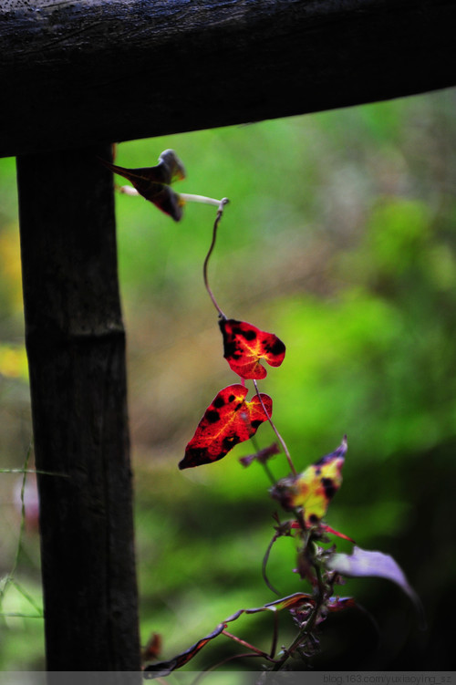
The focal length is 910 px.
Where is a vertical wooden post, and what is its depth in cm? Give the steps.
Pixel: (79, 409)
Endpoints: (61, 154), (94, 669)
Span in pixels = sqrt((94 - 61)^2 + (669 - 154)^2) = 516 px
Real span ≈ 35.9 cm
Distance = focal length * real span / span in pixels = 910 * 35.9 / 516 = 63.3 cm
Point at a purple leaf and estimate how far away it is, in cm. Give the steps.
Pixel: (374, 569)
Endpoints: (334, 554), (422, 607)
Span in pixels = sqrt((422 - 334)^2 + (607 - 554)^2) = 103 px
Real span ≈ 5.7 cm
Distance = focal length * real span / span in pixels = 910 * 5.7 / 103 = 50.4 cm
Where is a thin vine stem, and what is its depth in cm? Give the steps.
Pixel: (209, 255)
Endpoints: (220, 316), (221, 200)
Span in pixels = sqrt((221 - 220)^2 + (316 - 200)^2) = 116 px
Real span ≈ 7.2 cm
Distance = focal length * real span / span in pixels = 910 * 7.2 / 116 = 56.5 cm
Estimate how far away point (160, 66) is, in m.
0.53
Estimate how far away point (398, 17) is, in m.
0.51
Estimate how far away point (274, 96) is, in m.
0.54
